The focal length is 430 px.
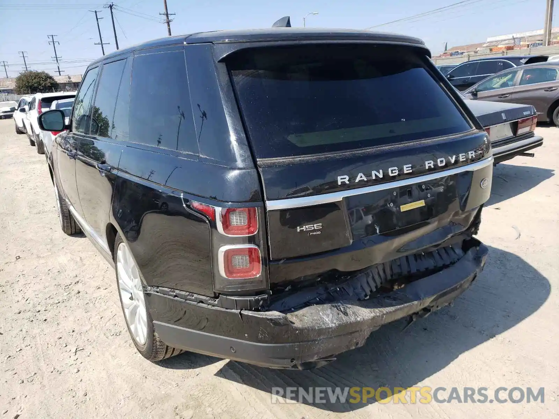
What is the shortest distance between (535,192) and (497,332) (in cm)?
362

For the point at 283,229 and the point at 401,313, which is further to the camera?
the point at 401,313

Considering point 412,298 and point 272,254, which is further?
point 412,298

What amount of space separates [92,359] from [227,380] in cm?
102

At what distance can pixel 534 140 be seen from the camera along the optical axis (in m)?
5.98

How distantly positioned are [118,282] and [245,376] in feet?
3.80

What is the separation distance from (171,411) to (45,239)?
3928 millimetres

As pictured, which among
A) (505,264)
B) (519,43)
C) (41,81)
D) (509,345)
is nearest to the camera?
(509,345)

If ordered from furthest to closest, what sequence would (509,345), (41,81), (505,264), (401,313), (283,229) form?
1. (41,81)
2. (505,264)
3. (509,345)
4. (401,313)
5. (283,229)

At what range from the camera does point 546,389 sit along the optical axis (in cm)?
243

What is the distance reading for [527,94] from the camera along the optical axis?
1002 cm

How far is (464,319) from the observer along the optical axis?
123 inches

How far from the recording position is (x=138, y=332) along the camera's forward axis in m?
2.85

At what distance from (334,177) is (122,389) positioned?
1.89 meters

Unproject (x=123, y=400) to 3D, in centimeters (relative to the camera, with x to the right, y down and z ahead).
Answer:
(-94, 115, 257)

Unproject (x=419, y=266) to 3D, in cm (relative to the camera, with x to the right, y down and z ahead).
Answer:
(83, 34, 252)

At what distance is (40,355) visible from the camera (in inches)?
121

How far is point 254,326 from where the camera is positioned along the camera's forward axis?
2.00 m

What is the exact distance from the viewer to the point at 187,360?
2.90m

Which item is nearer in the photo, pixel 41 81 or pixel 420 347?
pixel 420 347

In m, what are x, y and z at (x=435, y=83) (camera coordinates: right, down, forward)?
(1.01, -0.82, 2.76)

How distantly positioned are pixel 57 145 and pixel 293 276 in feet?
12.4

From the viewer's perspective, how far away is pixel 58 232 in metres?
5.75
